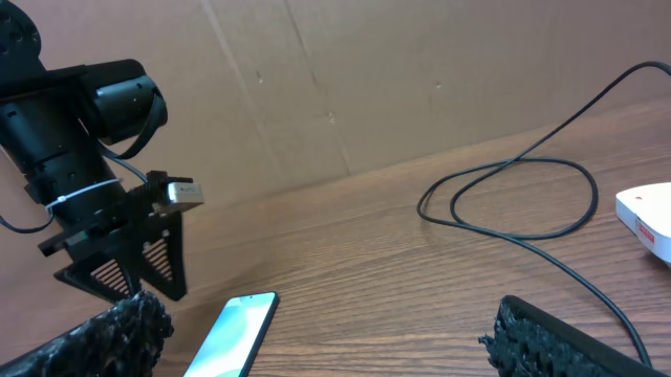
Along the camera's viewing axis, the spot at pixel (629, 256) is 28.5 centimetres out.
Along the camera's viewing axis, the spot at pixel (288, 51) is 58.2 centimetres out.
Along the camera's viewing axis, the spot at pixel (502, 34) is 50.0 centimetres out.
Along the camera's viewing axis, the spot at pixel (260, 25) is 57.3 centimetres out.
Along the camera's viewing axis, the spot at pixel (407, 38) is 53.2 centimetres out.
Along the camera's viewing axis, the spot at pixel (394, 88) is 57.0 centimetres out.
